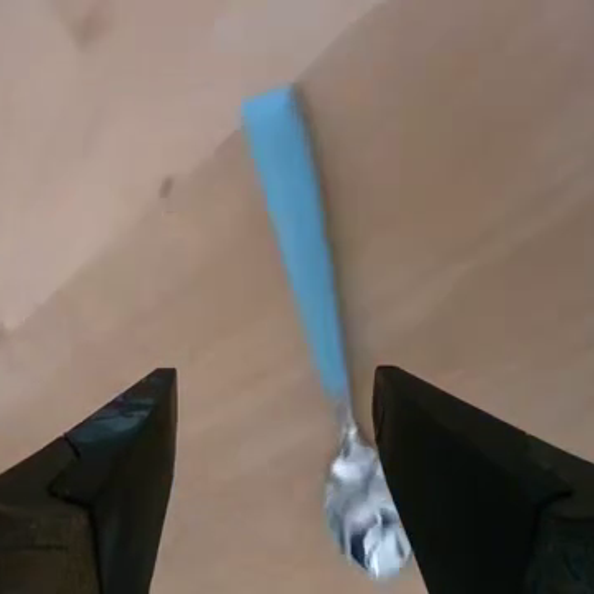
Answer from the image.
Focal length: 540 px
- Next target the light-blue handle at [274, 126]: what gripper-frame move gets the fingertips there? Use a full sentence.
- In gripper coordinates, the offset from the fingertips to the light-blue handle at [274, 126] is 5 mm right, 51 mm up and 53 mm forward.
